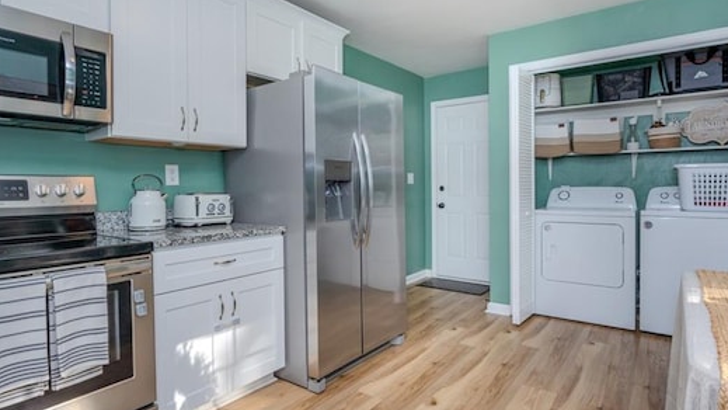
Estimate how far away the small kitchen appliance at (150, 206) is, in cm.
214.5
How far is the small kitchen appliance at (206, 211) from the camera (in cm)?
234.4
